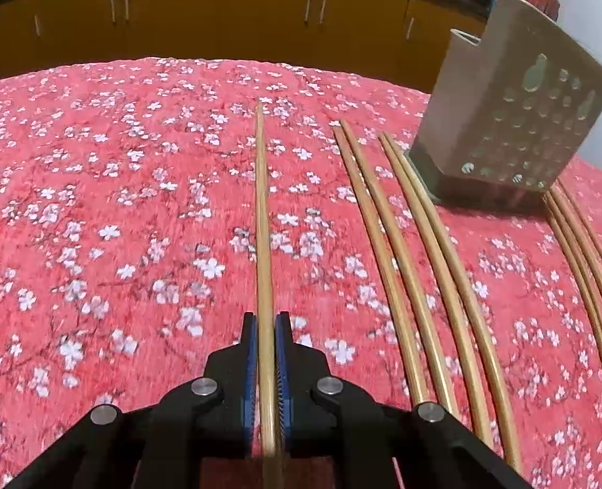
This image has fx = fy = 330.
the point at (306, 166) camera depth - 0.202 m
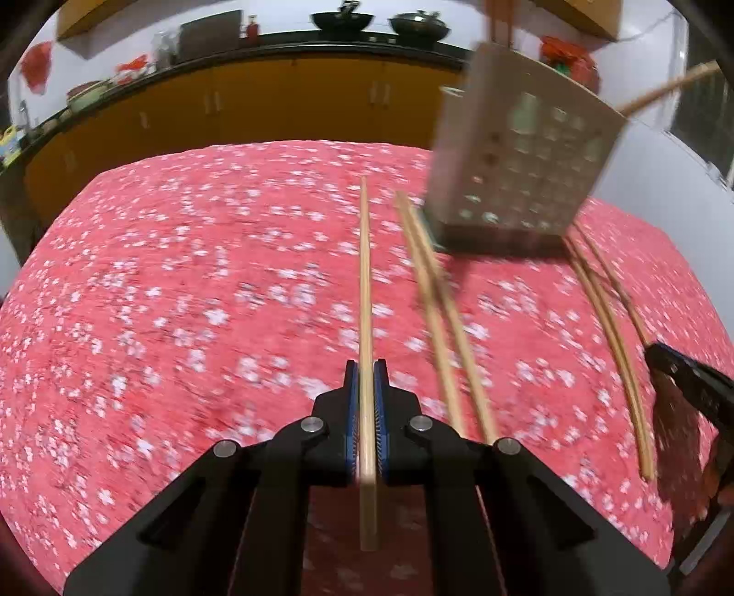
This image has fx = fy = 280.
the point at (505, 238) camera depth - 0.189 m
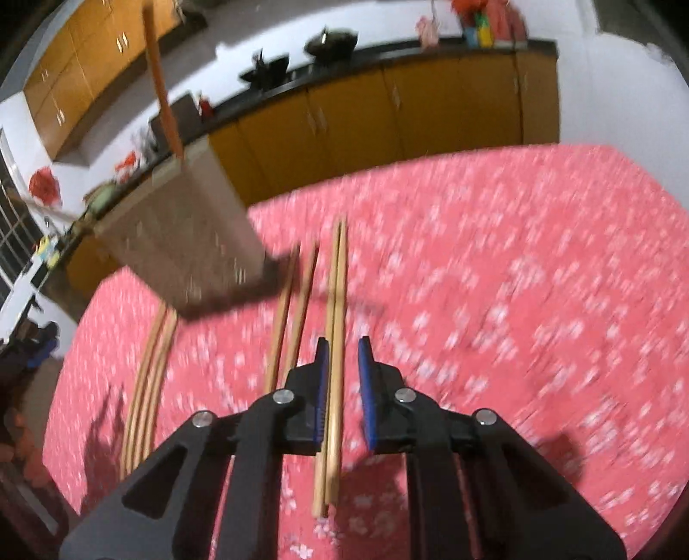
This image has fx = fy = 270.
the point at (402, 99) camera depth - 1.054 m
